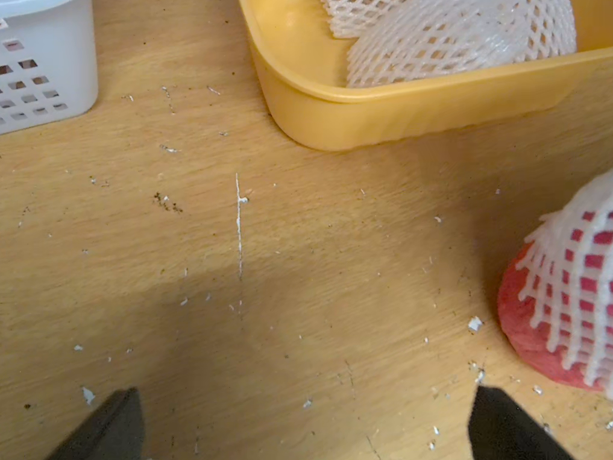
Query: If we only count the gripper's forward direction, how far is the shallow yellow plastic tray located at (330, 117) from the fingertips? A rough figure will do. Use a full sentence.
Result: Measured along the approach axis, the fingertips are short of the shallow yellow plastic tray located at (330, 117) by 14 centimeters.
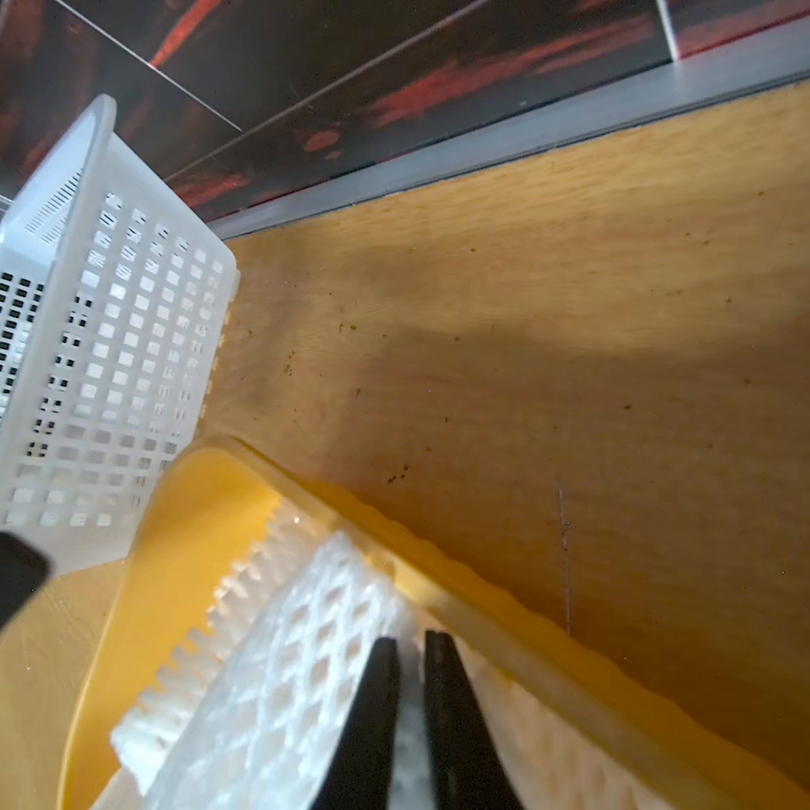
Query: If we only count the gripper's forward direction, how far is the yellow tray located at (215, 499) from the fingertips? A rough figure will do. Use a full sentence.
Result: Measured along the approach axis, the fingertips are short of the yellow tray located at (215, 499) by 9 centimeters.
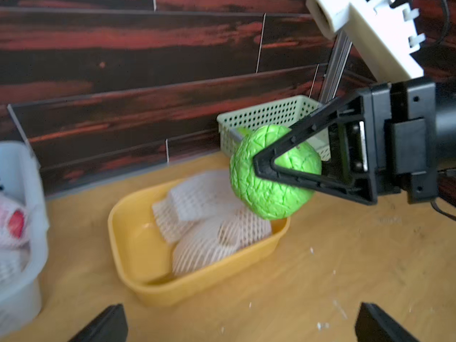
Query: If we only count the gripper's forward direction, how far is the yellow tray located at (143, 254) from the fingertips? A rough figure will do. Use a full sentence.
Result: Measured along the approach axis, the fingertips are short of the yellow tray located at (143, 254) by 21 centimeters.
